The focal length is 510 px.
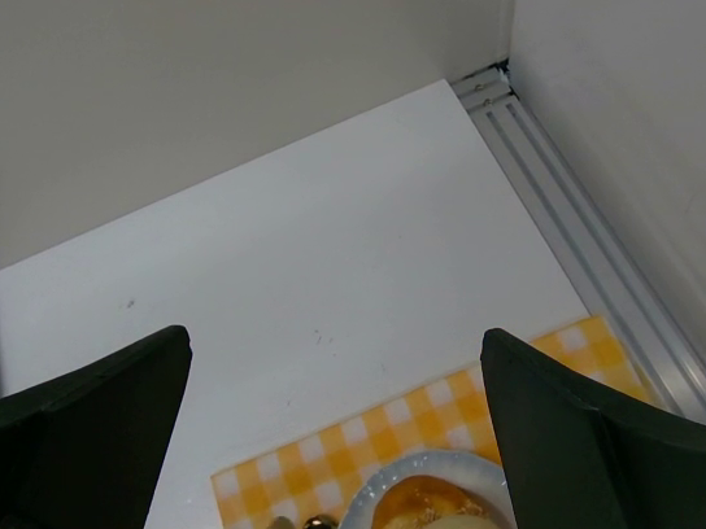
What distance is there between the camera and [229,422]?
0.586 metres

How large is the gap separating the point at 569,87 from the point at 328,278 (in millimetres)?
364

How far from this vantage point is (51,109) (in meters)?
0.549

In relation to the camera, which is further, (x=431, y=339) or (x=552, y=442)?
(x=431, y=339)

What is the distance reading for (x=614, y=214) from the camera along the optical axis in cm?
60.7

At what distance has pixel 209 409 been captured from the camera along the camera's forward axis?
59.7cm

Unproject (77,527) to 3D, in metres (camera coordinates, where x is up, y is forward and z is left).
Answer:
(-0.049, 0.092, 0.051)

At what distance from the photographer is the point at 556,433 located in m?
0.091

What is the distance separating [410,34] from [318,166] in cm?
20.5

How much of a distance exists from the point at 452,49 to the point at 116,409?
2.212 ft

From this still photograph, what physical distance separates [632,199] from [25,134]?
680 mm

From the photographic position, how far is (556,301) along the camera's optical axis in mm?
566

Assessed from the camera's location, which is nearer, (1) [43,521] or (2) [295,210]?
(1) [43,521]

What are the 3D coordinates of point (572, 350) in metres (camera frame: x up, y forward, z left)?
(-0.089, 0.521, -0.227)

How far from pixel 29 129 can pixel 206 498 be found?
0.453 metres

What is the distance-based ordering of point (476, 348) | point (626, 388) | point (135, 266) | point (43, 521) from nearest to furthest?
point (43, 521)
point (626, 388)
point (476, 348)
point (135, 266)

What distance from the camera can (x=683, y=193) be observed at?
476 millimetres

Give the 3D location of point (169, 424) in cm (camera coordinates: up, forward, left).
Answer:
(-4.3, 13.6, 4.9)

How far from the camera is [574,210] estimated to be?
0.628 metres

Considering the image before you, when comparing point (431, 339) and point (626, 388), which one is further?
point (431, 339)

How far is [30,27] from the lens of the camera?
468mm

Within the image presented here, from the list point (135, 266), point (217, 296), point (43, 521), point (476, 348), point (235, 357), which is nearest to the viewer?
point (43, 521)

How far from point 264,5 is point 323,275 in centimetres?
30.7
